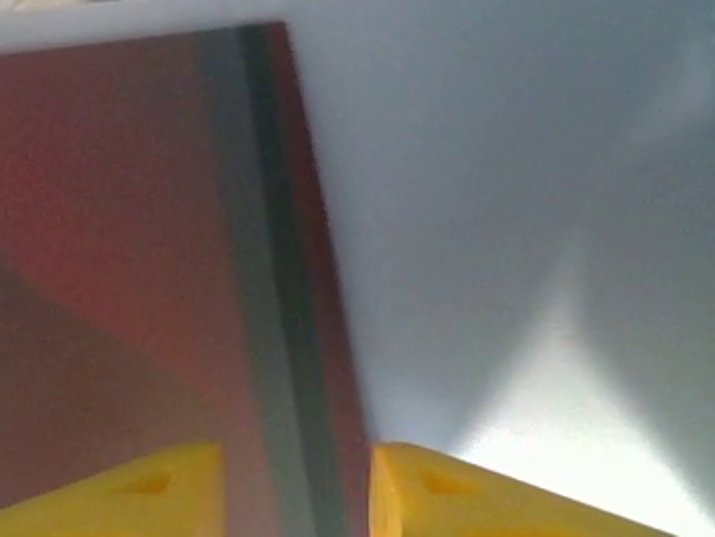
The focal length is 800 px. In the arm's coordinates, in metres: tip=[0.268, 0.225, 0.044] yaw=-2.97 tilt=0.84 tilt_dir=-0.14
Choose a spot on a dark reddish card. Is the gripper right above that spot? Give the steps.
Dark reddish card: pixel (124, 191)
Where the gripper would land: (429, 409)
Offset right in the picture ≈ -0.025 m
Offset up in the picture ≈ 0.032 m
Picture right, in the arm's axes = (cos(yaw), sin(yaw)) = (cos(-2.97), sin(-2.97)) = (-0.985, -0.171)
Picture up, in the arm's axes = (-sin(yaw), cos(yaw)) = (0.171, -0.985)
Move = offset right * picture right + offset up * picture up = -0.025 * (-0.985, -0.171) + 0.032 * (0.171, -0.985) = (0.030, -0.027) m
Target = tip + move = (0.268, 0.225) + (0.030, -0.027) = (0.298, 0.198) m
Length of the move = sqrt(0.030^2 + (-0.027)^2) = 0.040 m
Lined up (within 0.02 m)? 0.040 >= 0.02, so no
